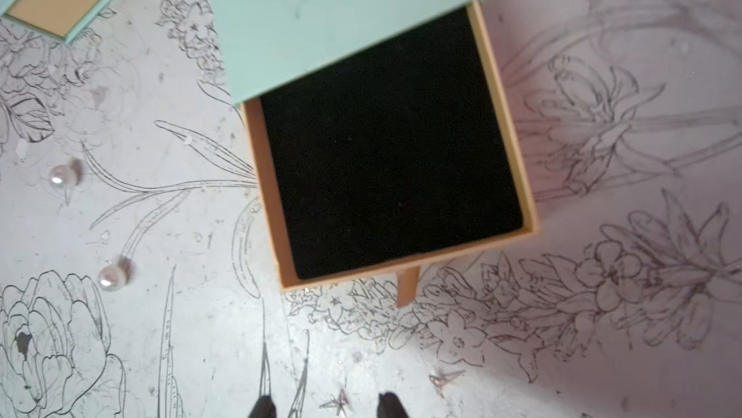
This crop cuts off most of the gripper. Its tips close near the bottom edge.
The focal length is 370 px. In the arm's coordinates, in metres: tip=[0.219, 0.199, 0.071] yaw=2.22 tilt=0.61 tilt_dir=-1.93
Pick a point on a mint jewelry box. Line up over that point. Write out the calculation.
Mint jewelry box: at (361, 68)
Where the gripper would land: (382, 341)
Gap right in the image ~ -0.003 m
Gap up in the image ~ 0.100 m
Image right, in the arm's axes = (cos(yaw), sin(yaw)) = (cos(2.22), sin(2.22)) = (-0.605, 0.797)
Image up, in the arm's axes = (-sin(yaw), cos(yaw)) = (-0.797, -0.605)
Move = gap right * image right + gap up * image up = -0.003 * (-0.605, 0.797) + 0.100 * (-0.797, -0.605) = (-0.078, -0.063) m
Goal = tip + move = (0.219, 0.199) + (-0.078, -0.063) = (0.141, 0.136) m
Length of the move = sqrt((-0.078)**2 + (-0.063)**2) = 0.100 m
Lined up already (within 0.02 m)? 0.100 >= 0.02, so no
